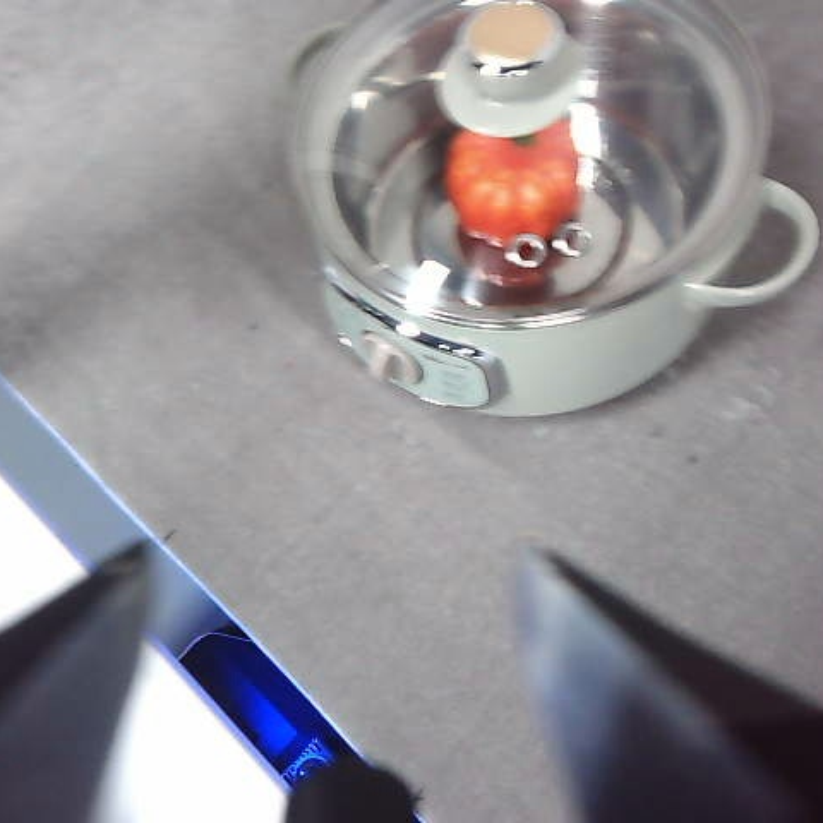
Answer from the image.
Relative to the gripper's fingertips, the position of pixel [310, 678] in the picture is lower.
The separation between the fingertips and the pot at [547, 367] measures 0.288 meters.
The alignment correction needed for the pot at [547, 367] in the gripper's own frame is 0.109 meters right and 0.051 meters down.
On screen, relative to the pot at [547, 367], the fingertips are lower.
